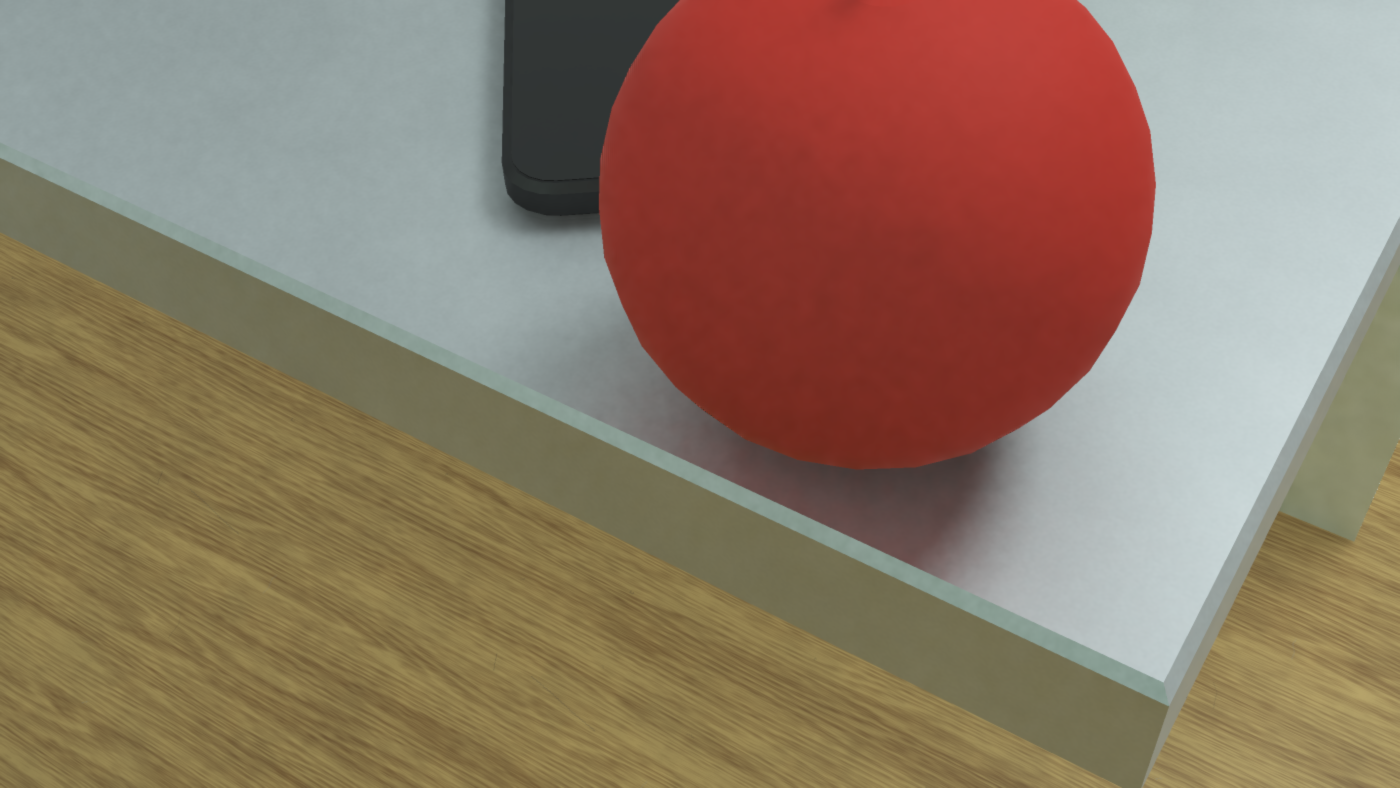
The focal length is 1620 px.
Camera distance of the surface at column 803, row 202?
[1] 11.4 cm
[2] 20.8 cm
[2]
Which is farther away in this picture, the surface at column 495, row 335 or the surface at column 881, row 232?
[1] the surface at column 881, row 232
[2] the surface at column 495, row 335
[2]
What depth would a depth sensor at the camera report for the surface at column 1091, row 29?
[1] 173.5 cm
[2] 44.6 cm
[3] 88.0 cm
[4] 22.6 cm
[4]
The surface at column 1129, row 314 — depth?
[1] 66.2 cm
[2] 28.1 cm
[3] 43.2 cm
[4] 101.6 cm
[2]
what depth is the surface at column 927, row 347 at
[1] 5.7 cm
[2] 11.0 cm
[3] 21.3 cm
[3]
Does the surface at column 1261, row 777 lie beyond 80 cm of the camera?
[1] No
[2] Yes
[2]
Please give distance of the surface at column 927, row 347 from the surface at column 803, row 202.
2.5 cm
